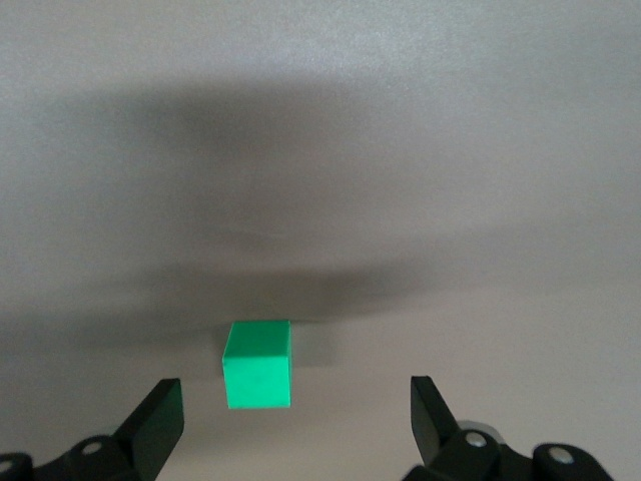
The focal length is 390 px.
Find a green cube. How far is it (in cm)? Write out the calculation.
Position in the image: (256, 358)
Edge pixels: (256, 321), (256, 408)
Span in pixels = 408 - 321 = 87 px
Actual span ≈ 4.8 cm
Depth = focal length * actual span / span in pixels = 390 * 4.8 / 87 = 21.5 cm
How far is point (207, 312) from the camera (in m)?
0.231
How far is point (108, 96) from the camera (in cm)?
18.4
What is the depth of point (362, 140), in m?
0.195
